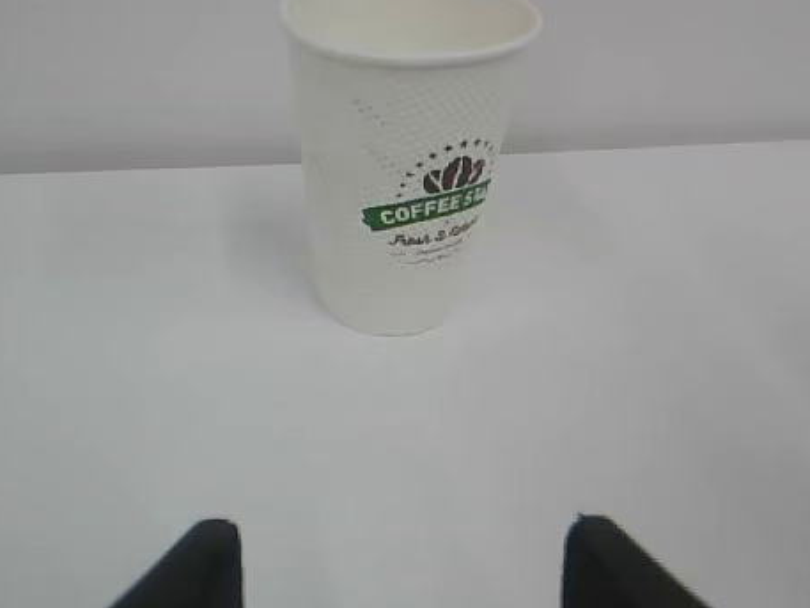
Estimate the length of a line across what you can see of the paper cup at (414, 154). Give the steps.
Actual size ~ 7.5 cm
Edges: (296, 120), (495, 178)
Size in pixels = sqrt((495 - 296)**2 + (178 - 120)**2) = 207 px
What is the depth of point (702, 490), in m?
0.291
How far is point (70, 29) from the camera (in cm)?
40.0
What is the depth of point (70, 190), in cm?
41.4
